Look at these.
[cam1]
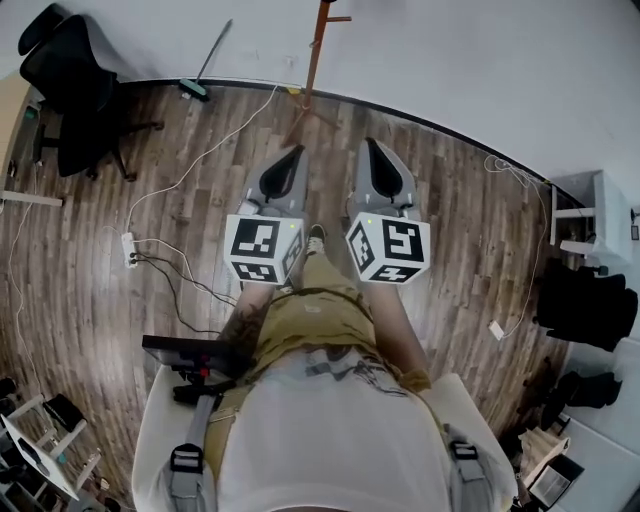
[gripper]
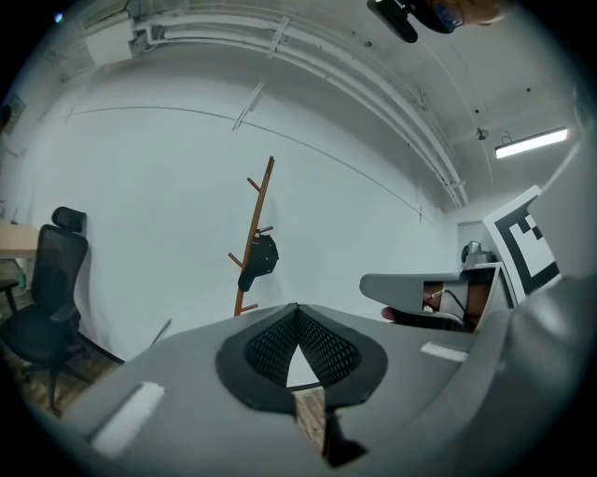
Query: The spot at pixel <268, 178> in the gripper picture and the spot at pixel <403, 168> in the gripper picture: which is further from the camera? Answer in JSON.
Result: {"estimate": "spot at pixel <403, 168> in the gripper picture"}
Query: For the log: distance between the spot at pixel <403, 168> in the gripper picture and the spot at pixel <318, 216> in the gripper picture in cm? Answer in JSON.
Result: {"estimate_cm": 152.7}
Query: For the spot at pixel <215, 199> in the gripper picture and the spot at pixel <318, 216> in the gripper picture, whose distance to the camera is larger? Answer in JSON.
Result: {"estimate": "spot at pixel <318, 216> in the gripper picture"}
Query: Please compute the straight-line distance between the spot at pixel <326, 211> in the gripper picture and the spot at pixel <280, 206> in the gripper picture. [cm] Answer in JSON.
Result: {"estimate_cm": 33.9}
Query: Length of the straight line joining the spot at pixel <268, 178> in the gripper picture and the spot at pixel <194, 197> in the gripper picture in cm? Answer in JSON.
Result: {"estimate_cm": 46.7}
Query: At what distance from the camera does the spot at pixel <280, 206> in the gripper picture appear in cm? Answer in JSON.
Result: {"estimate_cm": 88.7}
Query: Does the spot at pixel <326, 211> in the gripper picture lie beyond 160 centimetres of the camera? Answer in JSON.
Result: {"estimate": false}
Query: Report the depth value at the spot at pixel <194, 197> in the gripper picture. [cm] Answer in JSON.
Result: {"estimate_cm": 69.9}
